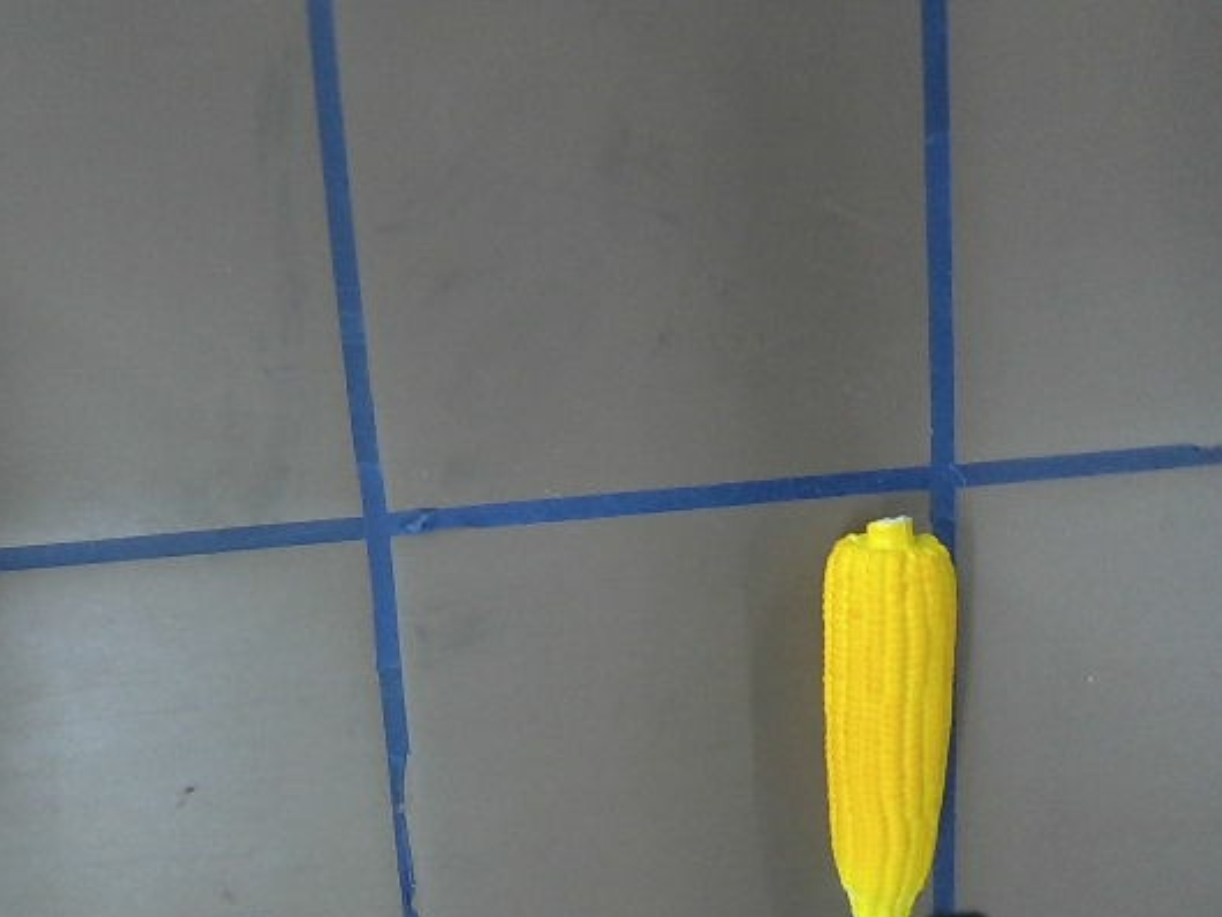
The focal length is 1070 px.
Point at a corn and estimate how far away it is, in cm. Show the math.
Location: (890, 576)
Edges: (825, 735), (948, 735)
Size in the image = 948 − 825 = 123 px
Actual size ≈ 4.7 cm
Distance = focal length × actual size / size in the image = 1070 × 4.7 / 123 = 40.9 cm
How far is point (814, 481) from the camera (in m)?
0.45
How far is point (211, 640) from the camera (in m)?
0.46
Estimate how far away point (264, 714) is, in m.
0.46
